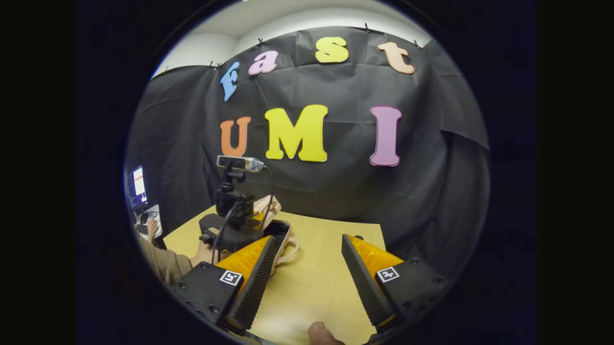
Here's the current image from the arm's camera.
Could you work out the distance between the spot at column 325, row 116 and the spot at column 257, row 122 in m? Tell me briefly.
0.389m or so.
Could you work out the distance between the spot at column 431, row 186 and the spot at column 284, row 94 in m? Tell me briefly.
0.974m or so.
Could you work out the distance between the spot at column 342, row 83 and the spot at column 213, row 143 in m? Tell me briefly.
0.899m or so.
